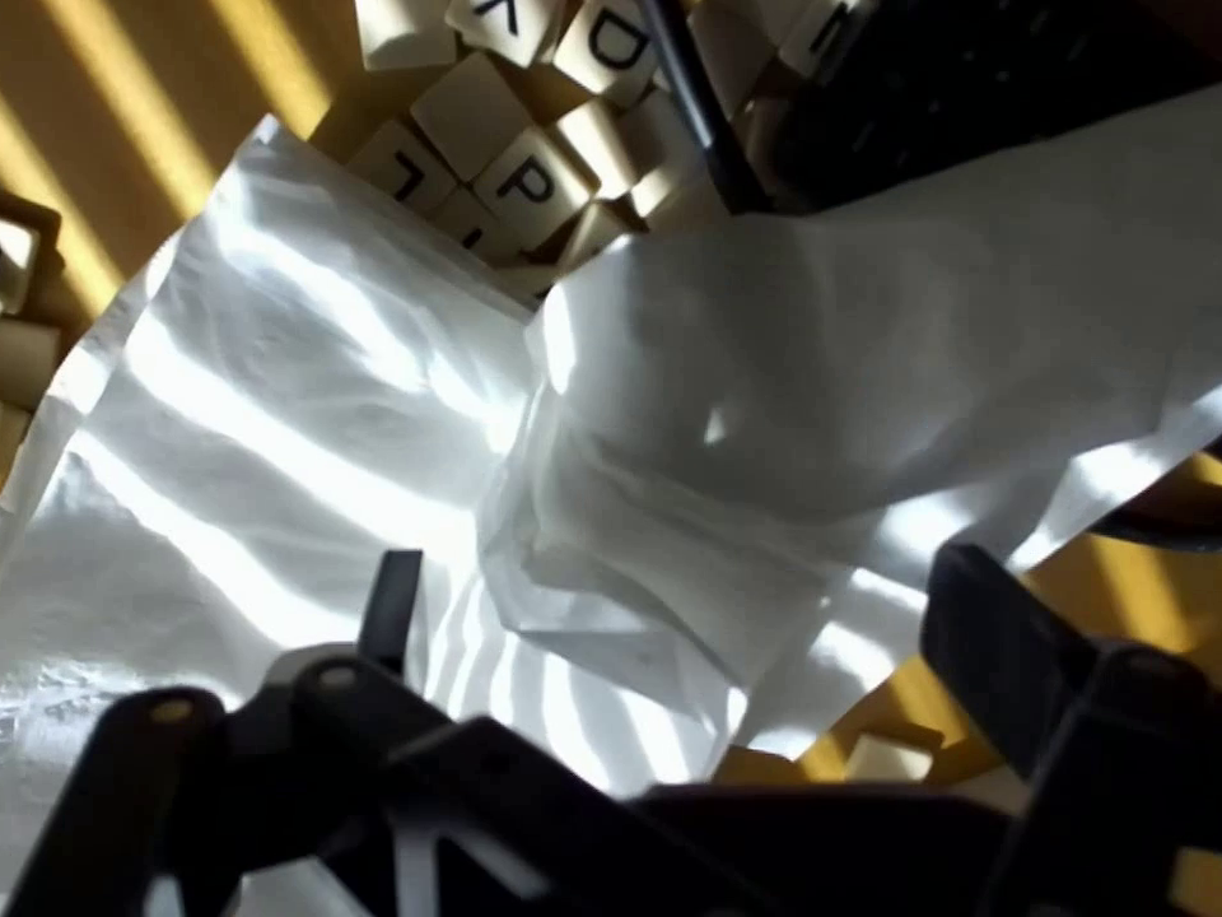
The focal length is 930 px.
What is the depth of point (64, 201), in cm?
19.6
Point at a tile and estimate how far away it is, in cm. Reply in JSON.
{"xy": [469, 112], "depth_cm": 18.8}
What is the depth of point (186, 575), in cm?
19.1
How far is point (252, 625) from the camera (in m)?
0.199
